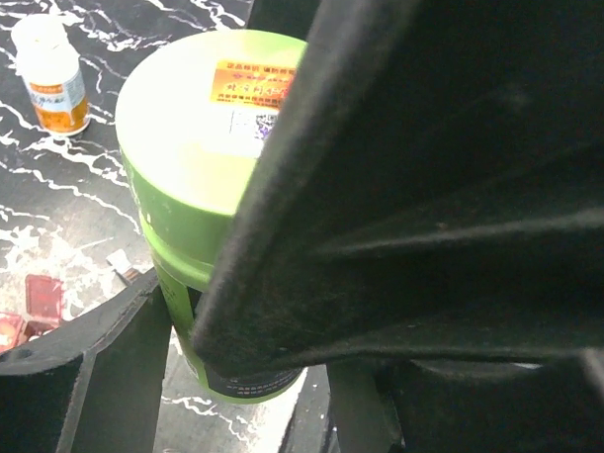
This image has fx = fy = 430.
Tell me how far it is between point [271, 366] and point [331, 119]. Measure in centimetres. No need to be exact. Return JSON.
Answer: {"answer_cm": 5}
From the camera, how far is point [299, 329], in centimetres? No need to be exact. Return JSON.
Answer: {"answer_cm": 7}
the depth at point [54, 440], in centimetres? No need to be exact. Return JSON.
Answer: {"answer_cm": 6}
